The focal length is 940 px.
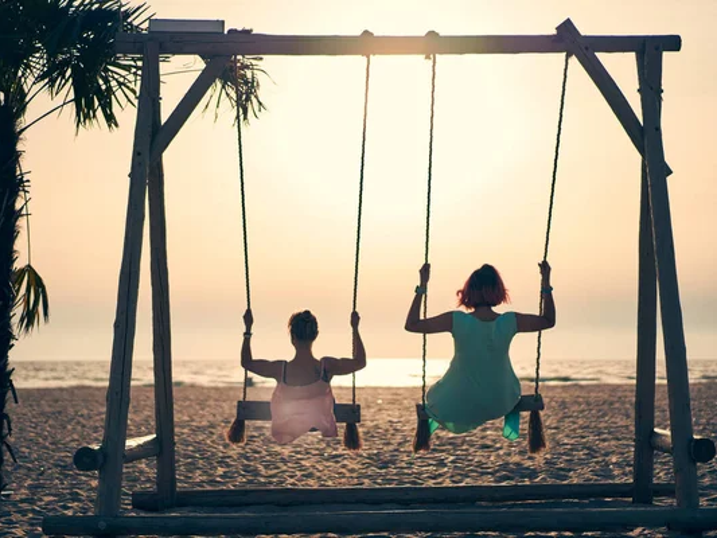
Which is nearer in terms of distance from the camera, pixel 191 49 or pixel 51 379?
pixel 191 49

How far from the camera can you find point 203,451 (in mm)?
12632

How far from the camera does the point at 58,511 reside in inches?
325

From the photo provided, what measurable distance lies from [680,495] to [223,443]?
8.76 metres

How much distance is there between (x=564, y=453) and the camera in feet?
38.9

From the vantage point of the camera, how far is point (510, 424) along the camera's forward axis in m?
6.75

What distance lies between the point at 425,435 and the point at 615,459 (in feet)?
18.3

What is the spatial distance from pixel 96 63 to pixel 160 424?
127 inches

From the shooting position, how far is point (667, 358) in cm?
610

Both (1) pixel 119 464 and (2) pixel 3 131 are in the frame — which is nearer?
(1) pixel 119 464

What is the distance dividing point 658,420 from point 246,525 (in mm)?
12980

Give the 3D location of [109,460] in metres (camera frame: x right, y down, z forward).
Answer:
(-1.57, 1.21, 5.89)

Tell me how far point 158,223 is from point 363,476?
4425 mm

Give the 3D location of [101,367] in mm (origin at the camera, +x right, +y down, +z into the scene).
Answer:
(-18534, 7133, 67403)

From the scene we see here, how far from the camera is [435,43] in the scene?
650cm

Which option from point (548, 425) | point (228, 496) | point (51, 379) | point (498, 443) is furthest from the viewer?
point (51, 379)

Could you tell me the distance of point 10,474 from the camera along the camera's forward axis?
1066cm

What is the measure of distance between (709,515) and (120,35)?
5.02 metres

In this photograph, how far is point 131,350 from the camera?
19.8ft

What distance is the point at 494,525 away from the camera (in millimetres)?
5424

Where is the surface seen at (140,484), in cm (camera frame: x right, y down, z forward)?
(-232, 230, 996)

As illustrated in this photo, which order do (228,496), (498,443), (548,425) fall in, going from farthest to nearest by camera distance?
(548,425) > (498,443) > (228,496)

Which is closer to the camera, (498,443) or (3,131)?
(3,131)
